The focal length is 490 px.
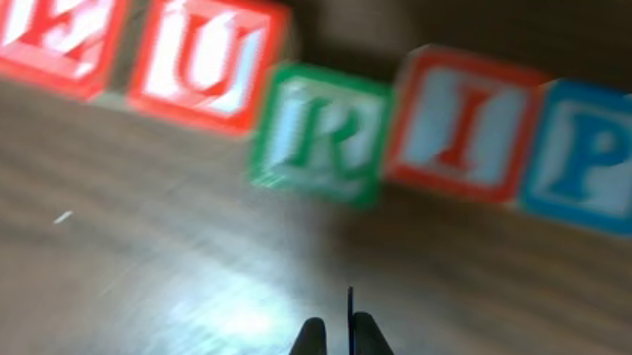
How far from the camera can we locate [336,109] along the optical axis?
0.364 ft

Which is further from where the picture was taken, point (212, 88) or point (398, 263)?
point (398, 263)

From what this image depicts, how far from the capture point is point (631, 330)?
136mm

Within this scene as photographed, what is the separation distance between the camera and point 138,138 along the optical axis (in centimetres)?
14.6

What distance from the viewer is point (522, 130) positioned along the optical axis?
4.21 inches

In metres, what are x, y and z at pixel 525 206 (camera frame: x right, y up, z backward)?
(0.047, -0.006, -0.108)

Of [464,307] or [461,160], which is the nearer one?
[461,160]

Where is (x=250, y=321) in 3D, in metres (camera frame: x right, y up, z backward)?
(-0.019, -0.042, -0.145)

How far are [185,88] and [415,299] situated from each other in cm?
8.5

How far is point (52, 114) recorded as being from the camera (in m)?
0.148

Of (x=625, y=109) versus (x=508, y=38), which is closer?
(x=625, y=109)

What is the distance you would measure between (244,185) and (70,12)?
6.1 cm

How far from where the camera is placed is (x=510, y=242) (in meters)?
0.138

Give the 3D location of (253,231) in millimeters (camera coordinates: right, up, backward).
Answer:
(-18, -16, -144)

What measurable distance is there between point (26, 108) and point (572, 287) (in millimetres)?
169

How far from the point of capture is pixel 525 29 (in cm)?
13.5

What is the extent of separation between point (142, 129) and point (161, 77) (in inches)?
1.48

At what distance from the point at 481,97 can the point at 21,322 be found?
14.7cm

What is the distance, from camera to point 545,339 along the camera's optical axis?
13.8 centimetres

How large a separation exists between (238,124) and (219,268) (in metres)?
0.052

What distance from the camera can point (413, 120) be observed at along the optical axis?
0.359ft
